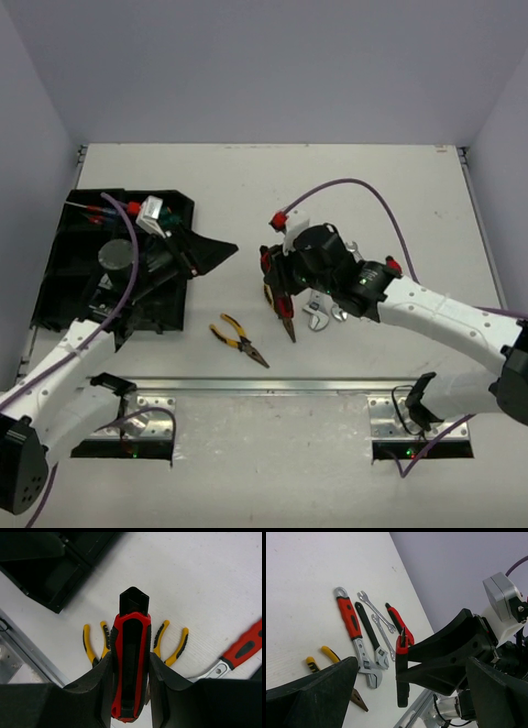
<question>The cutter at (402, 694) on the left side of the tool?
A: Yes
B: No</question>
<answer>A</answer>
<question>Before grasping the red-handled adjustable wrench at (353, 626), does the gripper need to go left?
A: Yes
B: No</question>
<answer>A</answer>
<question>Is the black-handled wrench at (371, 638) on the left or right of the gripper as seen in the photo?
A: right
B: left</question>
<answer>B</answer>
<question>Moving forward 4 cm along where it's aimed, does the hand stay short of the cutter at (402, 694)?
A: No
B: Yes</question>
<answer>A</answer>
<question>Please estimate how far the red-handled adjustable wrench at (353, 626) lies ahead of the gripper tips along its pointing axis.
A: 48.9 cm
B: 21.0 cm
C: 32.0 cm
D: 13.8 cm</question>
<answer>B</answer>
